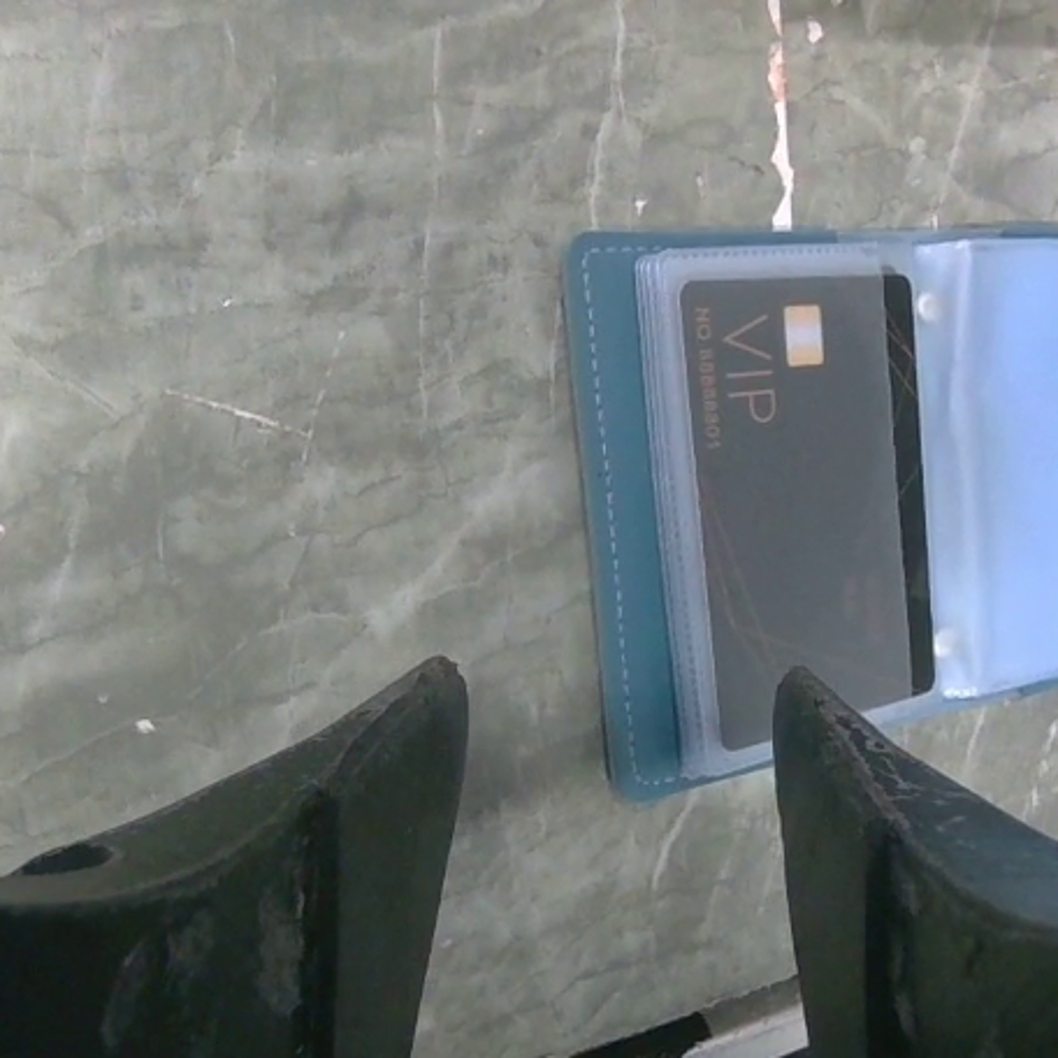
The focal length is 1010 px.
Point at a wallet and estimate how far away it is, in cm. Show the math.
Location: (882, 404)
Opposite edges: (901, 232), (944, 711)
Apparent size = sqrt((944 - 901)^2 + (711 - 232)^2) = 481 px
Physical size: about 10.0 cm
Depth = focal length * physical size / apparent size = 1010 * 10.0 / 481 = 21.0 cm
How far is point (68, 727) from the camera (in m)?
0.15
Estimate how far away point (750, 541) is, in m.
0.19
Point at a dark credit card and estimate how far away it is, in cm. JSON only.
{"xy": [794, 342], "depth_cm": 18.7}
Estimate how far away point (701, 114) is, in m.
0.19
